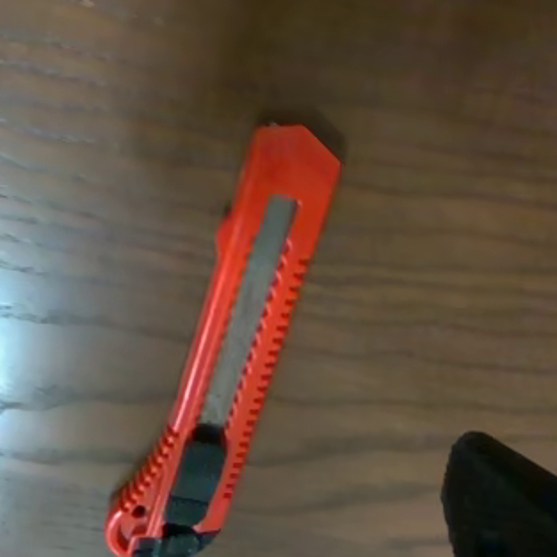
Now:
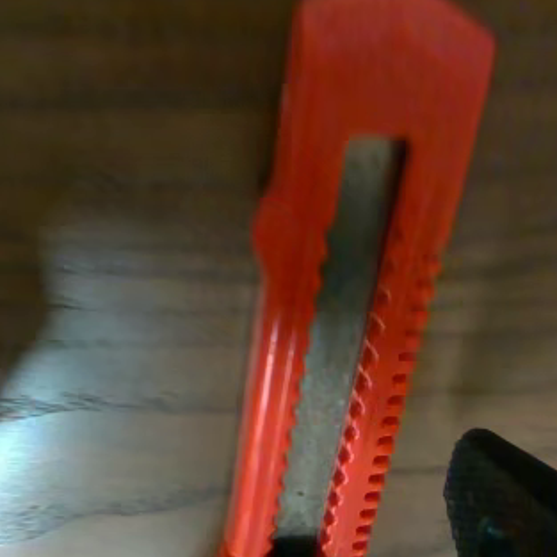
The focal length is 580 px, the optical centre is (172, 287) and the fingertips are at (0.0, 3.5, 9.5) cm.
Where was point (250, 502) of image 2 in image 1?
[187, 396]
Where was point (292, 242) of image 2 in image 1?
[235, 242]
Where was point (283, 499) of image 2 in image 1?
[207, 397]
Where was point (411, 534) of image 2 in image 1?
[281, 444]
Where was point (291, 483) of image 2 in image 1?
[213, 389]
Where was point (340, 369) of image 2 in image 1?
[250, 318]
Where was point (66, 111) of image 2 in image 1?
[135, 156]
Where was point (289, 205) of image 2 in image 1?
[236, 222]
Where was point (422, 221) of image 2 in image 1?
[300, 242]
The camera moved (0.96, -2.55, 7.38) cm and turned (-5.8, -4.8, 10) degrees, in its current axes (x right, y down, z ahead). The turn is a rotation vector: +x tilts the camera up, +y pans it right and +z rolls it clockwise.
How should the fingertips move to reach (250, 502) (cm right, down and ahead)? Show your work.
Match in image 1: (187, 396)
Lens distortion: small
Without the rotation = (187, 396) rotated by (5.8, 4.8, -10) degrees = (249, 329)
Parallax in y = 329 − 502 = -173 px
Pixels from centre = 329 − 287 = 42 px
Depth = (focal length × move down − pixels from centre × move ahead) ÷ parallax = (580 × (-2.55) − 42 × 7.38) ÷ (-173) = (-1479 − 309.96) ÷ (-173) = -1788.96 ÷ (-173) = 10.3 cm
Right of the camera = (x − centre x) × depth ÷ focal length = (250 − 172) × 10.3 ÷ 580 = 1.4 cm
Down from the camera = (y − centre y) × depth ÷ focal length = (502 − 287) × 10.3 ÷ 580 = 3.8 cm
Offset = (right, down, depth) − fingertips = (1.4, 3.8, 10.3) − (0.0, 3.5, 9.5) = (1.4, 0.3, 0.8) cm
Between the fingers? maybe
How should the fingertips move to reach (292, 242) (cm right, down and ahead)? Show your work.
Match in image 1: (235, 242)
Lens distortion: small
Without the rotation = (235, 242) rotated by (5.8, 4.8, -10) degrees = (272, 167)
Parallax in y = 167 − 242 = -75 px
Pixels from centre = 167 − 287 = -120 px
Depth = (focal length × move down − pixels from centre × move ahead) ÷ parallax = (580 × (-2.55) − (-120) × 7.38) ÷ (-75) = (-1479 − (-885.6)) ÷ (-75) = -593.4 ÷ (-75) = 7.9 cm
Right of the camera = (x − centre x) × depth ÷ focal length = (292 − 172) × 7.9 ÷ 580 = 1.6 cm
Down from the camera = (y − centre y) × depth ÷ focal length = (242 − 287) × 7.9 ÷ 580 = -0.6 cm
Offset = (right, down, depth) − fingertips = (1.6, -0.6, 7.9) − (0.0, 3.5, 9.5) = (1.6, -4.1, -1.6) cm
Between the fingers? no
